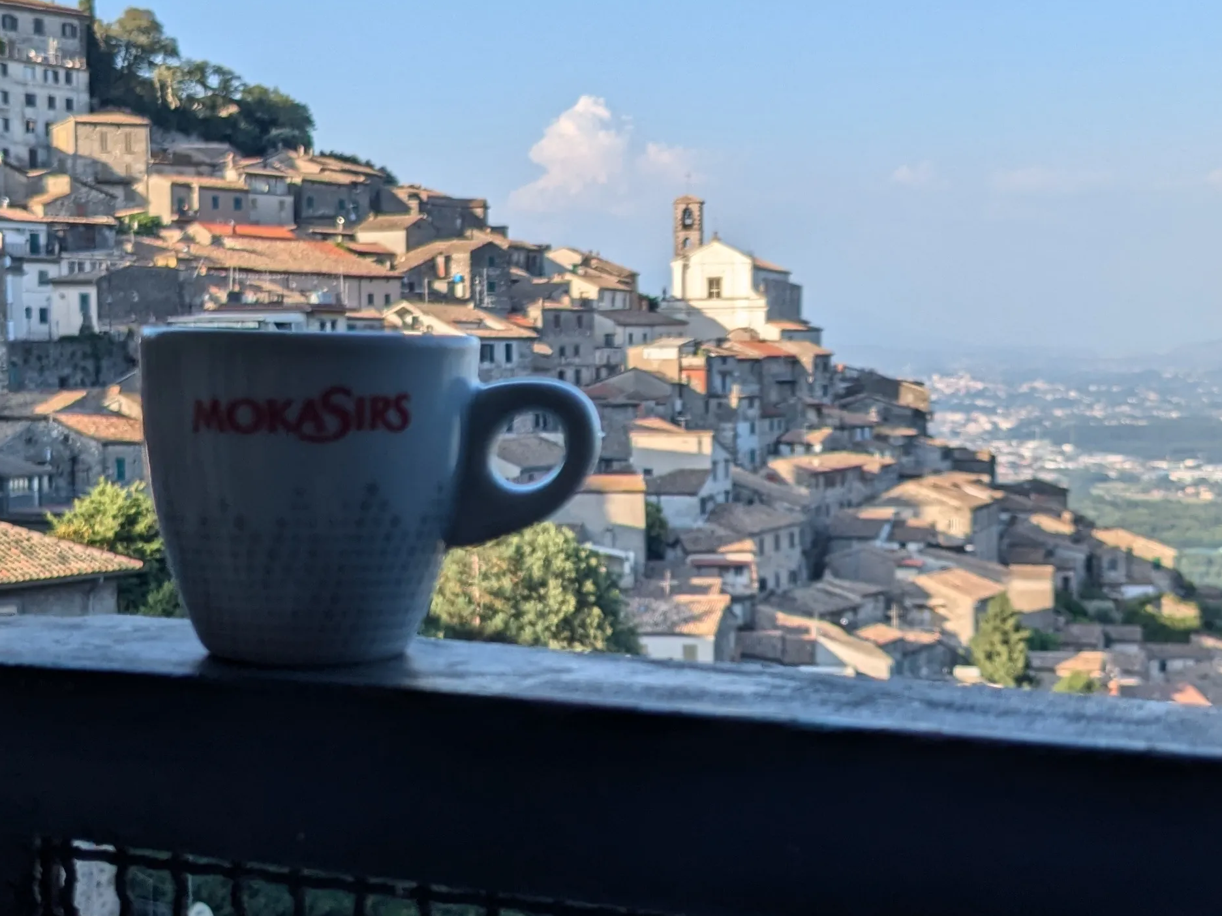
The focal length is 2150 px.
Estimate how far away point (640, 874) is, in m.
0.387
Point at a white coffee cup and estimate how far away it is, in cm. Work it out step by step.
Position in the image: (330, 482)
Opposite edges: (156, 508), (598, 440)
Size in pixels = √((598 - 156)² + (508 - 440)²) = 447 px
Real size ≈ 9.0 cm
Depth = focal length · real size / size in pixels = 2150 · 9.0 / 447 = 43.3 cm
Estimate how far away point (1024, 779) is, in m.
0.360
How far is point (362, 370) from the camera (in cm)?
42.7
